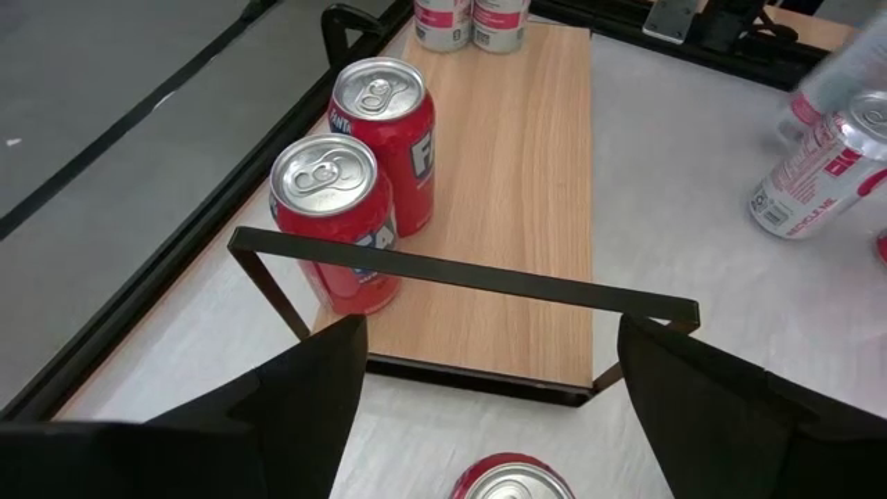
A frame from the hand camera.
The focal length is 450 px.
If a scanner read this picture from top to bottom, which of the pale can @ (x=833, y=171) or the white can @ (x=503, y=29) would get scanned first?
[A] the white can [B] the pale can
[A]
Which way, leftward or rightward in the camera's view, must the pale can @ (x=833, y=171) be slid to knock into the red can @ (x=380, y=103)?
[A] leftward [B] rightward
[A]
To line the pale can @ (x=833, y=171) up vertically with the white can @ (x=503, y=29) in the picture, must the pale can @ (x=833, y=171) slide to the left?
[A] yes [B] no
[A]
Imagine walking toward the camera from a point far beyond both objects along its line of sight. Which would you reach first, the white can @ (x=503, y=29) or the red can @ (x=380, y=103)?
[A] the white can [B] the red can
[A]
